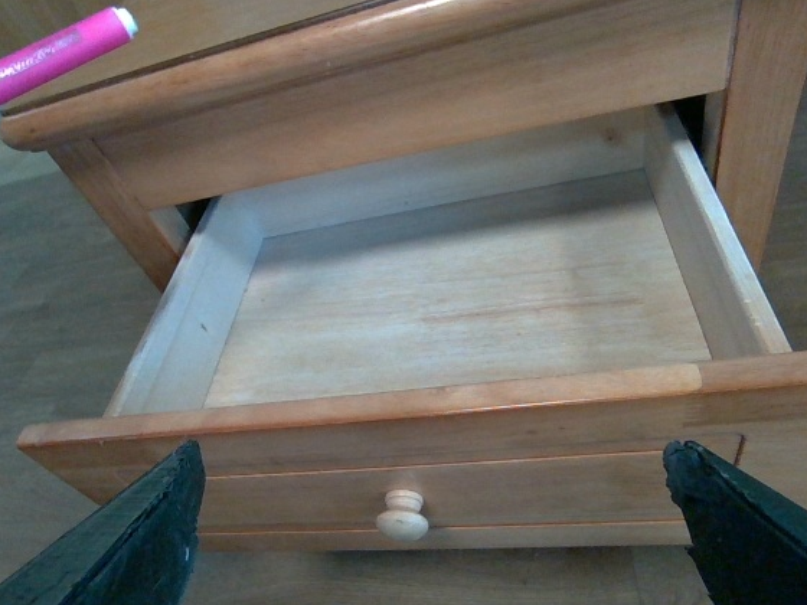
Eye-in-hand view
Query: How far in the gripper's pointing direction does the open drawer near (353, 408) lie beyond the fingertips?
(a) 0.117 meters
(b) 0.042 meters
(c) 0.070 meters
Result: a
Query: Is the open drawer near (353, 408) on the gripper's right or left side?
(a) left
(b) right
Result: a
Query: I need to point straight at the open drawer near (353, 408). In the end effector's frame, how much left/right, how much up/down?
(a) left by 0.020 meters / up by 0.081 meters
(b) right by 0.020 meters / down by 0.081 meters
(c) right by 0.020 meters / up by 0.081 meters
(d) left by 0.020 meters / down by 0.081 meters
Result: d
